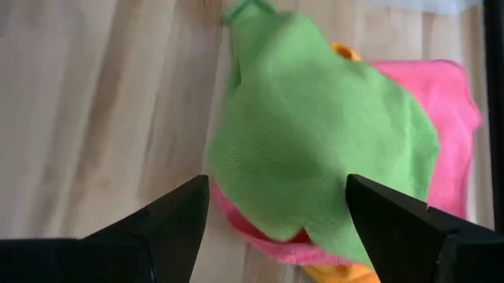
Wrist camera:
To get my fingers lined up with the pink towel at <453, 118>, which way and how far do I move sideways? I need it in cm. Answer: Right: 18.9 centimeters
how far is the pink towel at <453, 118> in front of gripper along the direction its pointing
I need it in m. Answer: 0.155 meters
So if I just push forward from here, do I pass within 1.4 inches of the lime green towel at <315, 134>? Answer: Yep
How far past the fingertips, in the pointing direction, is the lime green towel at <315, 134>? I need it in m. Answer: 0.019 meters
